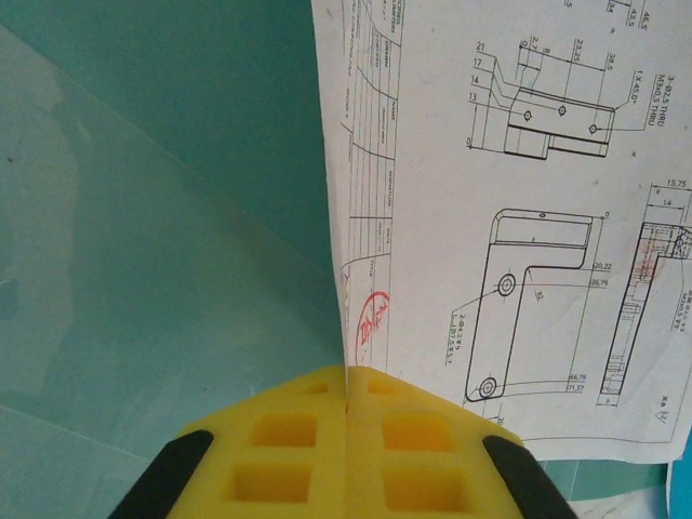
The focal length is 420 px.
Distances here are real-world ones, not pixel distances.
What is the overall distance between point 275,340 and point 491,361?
3.24 inches

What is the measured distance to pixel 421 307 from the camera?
0.143 meters

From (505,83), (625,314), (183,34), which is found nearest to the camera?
(183,34)

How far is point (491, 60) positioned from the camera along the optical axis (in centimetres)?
13.0

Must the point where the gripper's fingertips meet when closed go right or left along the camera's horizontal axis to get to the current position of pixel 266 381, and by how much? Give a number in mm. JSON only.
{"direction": "left", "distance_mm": 26}

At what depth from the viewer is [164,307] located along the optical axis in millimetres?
119

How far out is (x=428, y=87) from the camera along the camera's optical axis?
127 mm

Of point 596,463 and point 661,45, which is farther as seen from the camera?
point 596,463

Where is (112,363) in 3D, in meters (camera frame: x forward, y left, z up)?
(0.118, 0.065, -0.030)

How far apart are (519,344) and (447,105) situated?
92mm

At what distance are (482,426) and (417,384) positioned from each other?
8.5 centimetres

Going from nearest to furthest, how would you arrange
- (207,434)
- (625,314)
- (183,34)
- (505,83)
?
(207,434) → (183,34) → (505,83) → (625,314)

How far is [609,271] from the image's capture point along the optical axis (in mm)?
165

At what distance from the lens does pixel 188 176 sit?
113 mm

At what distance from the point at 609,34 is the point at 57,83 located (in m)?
0.165

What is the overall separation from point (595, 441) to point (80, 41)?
0.235m

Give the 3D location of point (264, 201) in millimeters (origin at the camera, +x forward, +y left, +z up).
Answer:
(121, 23, 16)

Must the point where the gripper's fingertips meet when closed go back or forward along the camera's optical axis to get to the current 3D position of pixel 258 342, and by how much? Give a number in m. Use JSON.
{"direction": "forward", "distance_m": 0.034}

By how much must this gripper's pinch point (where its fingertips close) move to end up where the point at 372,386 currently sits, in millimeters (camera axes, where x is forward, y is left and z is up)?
(-14, -4, 5)

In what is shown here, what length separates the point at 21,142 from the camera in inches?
3.93

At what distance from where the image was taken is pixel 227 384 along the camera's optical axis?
13.0cm

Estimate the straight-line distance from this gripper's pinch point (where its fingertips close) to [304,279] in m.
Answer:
0.044

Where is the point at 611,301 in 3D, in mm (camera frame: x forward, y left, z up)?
(169, -108, -18)

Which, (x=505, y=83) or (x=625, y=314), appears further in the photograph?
(x=625, y=314)

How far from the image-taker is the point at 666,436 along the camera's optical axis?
0.196 m

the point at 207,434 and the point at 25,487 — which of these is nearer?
the point at 207,434

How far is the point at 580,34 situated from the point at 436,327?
108mm
